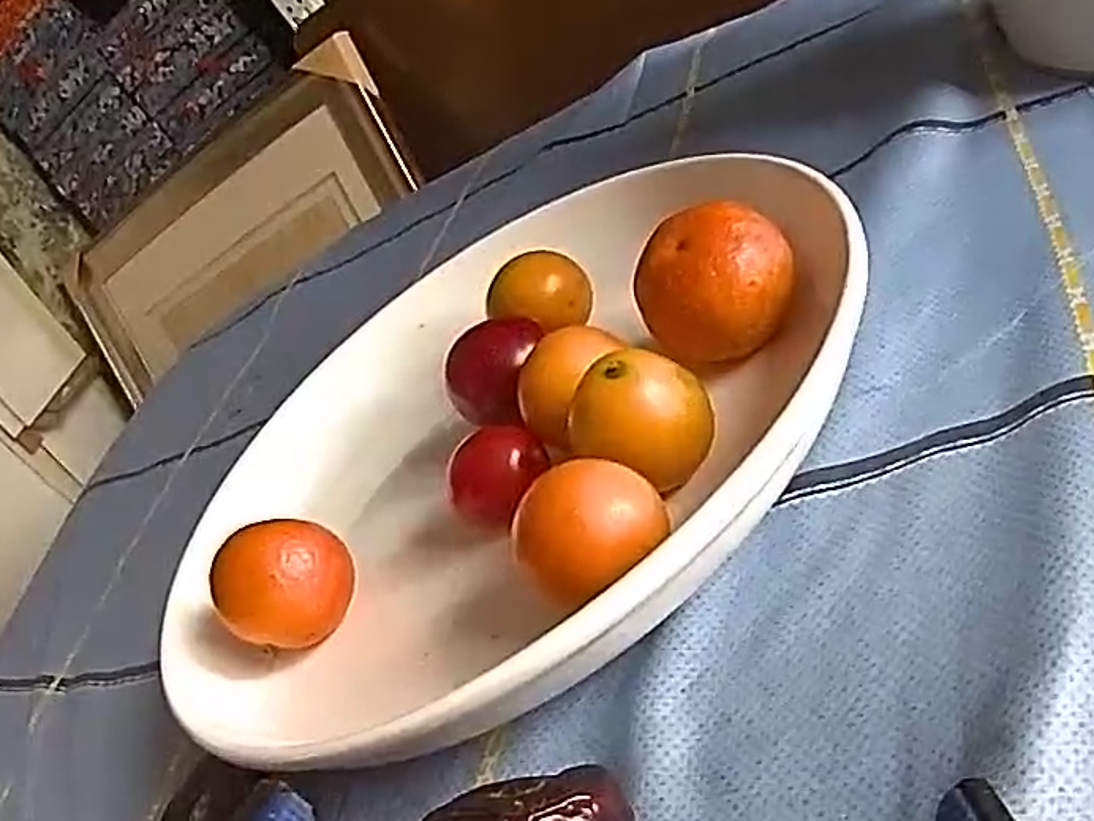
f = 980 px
Q1. Is the orange fruit at 713,285 narrow enough to fit between gripper fingers that open to 7 centimetres? Answer yes or no.
A1. yes

Q2. In image coordinates, must the orange fruit at 713,285 move up or down to reach the white oval plate at 441,649?
A2. down

Q3. Compared to the orange fruit at 713,285, is the white oval plate at 441,649 more to the left or to the right in this photo?
A3. left

